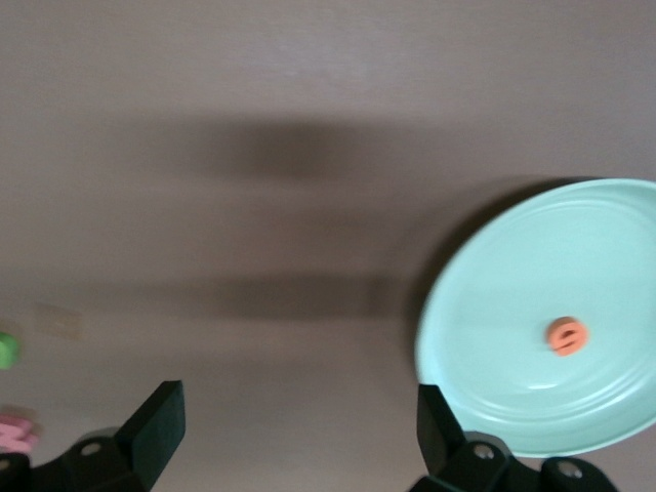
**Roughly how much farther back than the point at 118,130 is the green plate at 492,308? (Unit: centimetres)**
3.7 cm.

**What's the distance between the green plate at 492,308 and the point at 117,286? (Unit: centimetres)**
24.2 cm.

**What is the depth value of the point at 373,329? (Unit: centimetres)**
26.6 cm.

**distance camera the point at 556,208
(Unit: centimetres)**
23.3 cm.

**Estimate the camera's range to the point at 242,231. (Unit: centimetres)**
24.1 cm.

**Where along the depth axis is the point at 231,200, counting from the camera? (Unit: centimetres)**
23.5 cm.

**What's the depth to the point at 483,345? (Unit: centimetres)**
26.6 cm.

